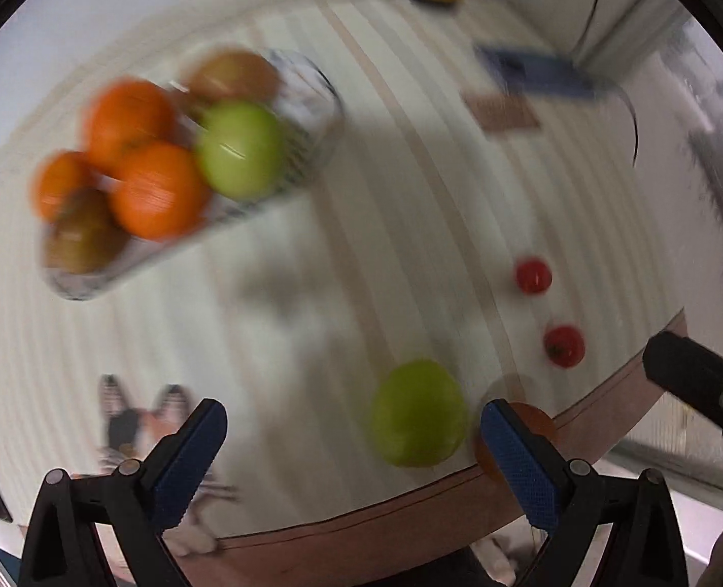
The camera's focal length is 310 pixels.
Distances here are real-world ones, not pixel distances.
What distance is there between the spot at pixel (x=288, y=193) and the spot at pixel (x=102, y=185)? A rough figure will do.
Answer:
14cm
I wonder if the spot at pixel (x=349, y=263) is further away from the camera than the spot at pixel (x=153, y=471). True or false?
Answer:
true
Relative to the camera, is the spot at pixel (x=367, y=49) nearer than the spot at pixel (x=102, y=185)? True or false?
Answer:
false
